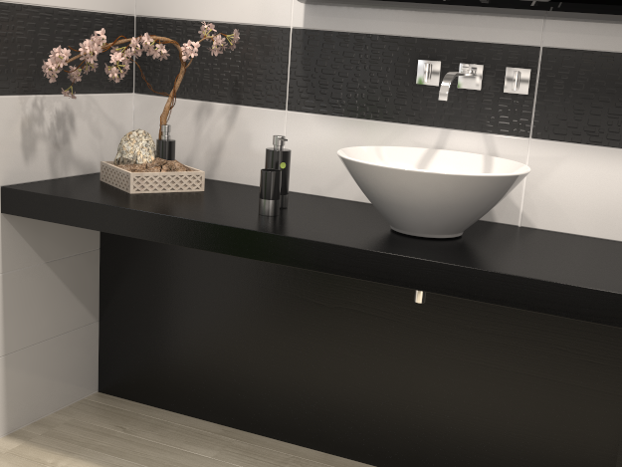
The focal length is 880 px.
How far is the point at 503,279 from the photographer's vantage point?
2143mm

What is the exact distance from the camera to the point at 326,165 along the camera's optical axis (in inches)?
120

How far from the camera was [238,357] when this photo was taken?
3105 mm

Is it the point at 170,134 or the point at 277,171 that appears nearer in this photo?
the point at 277,171

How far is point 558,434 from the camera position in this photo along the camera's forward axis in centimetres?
263

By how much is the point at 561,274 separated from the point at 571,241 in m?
0.45

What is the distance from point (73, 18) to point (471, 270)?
1.65m

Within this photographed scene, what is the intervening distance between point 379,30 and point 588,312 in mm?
1256

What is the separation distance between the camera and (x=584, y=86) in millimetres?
2616

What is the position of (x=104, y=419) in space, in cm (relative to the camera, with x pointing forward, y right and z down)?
(318, -73, 66)

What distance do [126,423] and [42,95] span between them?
45.8 inches

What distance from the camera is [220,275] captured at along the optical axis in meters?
3.08

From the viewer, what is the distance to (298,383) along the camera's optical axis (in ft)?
9.89

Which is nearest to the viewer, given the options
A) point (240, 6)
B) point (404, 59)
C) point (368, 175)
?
point (368, 175)

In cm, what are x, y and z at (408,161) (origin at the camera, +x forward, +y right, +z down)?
(277, 31, -23)

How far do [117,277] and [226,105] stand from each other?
2.45 feet

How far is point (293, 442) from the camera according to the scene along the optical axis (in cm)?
306

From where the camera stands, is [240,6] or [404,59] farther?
[240,6]

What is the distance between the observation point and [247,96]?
314 centimetres

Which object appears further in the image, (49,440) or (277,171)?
(49,440)

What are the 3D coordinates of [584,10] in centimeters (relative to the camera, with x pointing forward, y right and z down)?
(246, 77, -63)

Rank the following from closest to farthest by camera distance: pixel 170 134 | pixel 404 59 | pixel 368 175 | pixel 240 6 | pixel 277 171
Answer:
pixel 368 175 < pixel 277 171 < pixel 404 59 < pixel 240 6 < pixel 170 134

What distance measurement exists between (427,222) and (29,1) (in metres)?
1.44
